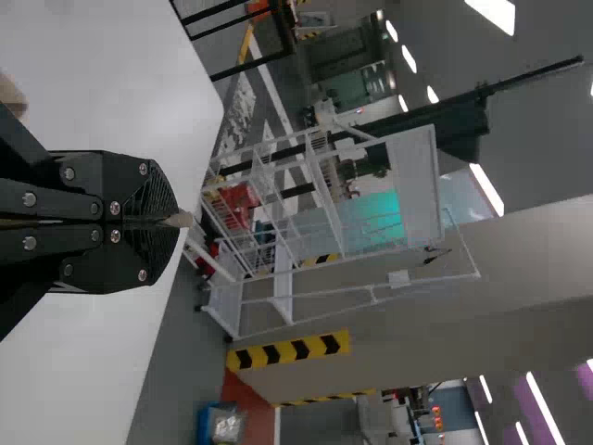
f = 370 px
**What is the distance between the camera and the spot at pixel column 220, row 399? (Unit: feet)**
7.0

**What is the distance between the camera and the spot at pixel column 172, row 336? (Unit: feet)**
6.1

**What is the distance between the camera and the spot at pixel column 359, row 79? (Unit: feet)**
31.1

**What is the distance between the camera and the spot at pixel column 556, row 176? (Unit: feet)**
10.5

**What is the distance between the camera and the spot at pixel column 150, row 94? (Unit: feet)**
2.3

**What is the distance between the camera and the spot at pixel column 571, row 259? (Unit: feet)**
6.5

